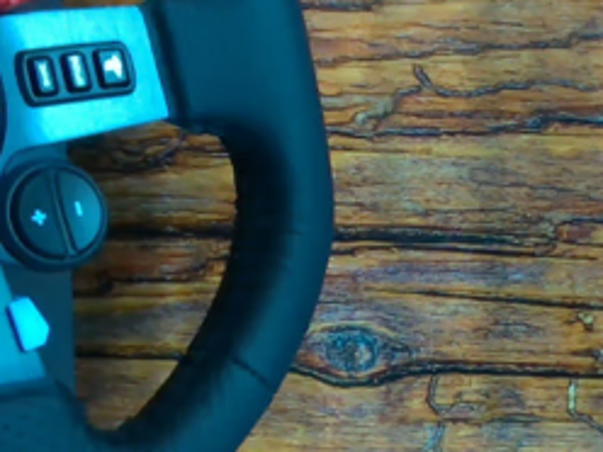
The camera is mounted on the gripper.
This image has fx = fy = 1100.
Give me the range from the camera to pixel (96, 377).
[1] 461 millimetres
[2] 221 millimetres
[1] 461 millimetres
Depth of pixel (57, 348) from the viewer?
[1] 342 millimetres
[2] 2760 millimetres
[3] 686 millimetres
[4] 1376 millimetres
[1] 342 millimetres
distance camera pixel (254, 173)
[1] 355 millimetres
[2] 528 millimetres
[1] 355 millimetres
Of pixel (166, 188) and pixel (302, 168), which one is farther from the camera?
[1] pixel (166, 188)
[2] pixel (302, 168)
[1] pixel (166, 188)
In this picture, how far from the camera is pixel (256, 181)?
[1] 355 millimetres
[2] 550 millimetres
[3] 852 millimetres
[1] 355 millimetres
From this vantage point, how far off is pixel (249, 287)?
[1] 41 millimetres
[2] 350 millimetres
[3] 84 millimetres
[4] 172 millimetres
[2] 350 millimetres
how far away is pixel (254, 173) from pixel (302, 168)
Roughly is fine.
15 millimetres
